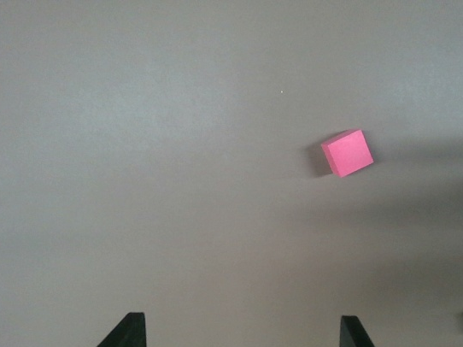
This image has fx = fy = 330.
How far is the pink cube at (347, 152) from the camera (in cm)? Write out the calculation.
True size ≈ 6.5 cm
Endpoints: (340, 134), (355, 170)
Apparent size = √((355 − 340)² + (170 − 134)²) = 39 px
Distance = focal length × true size / apparent size = 330 × 6.5 / 39 = 55.0 cm
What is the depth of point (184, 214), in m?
0.62
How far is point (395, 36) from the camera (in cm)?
55.3
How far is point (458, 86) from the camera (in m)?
0.57
